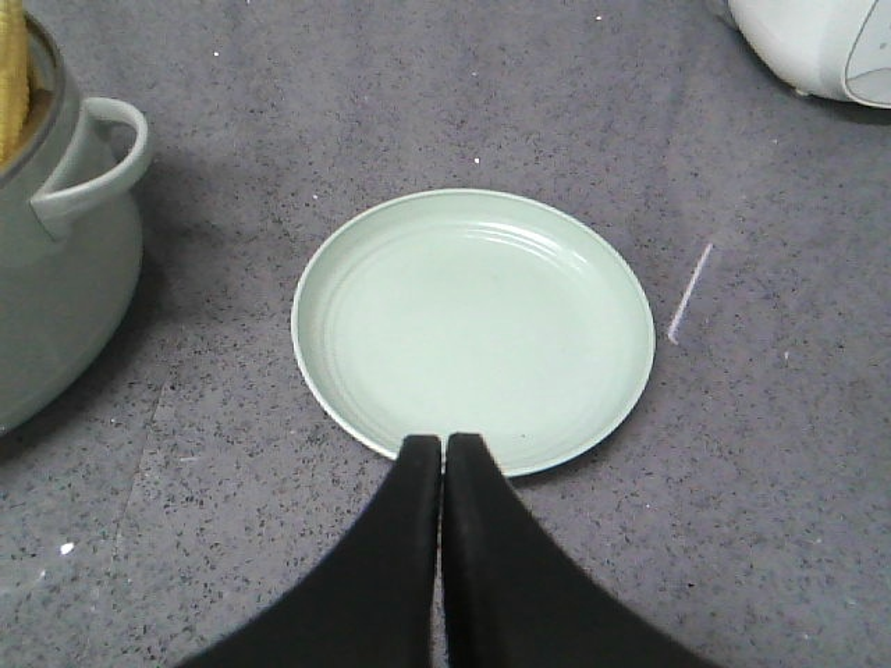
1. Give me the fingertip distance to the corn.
11.9 inches
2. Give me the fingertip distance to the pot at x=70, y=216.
9.9 inches
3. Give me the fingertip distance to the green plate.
11.4 inches
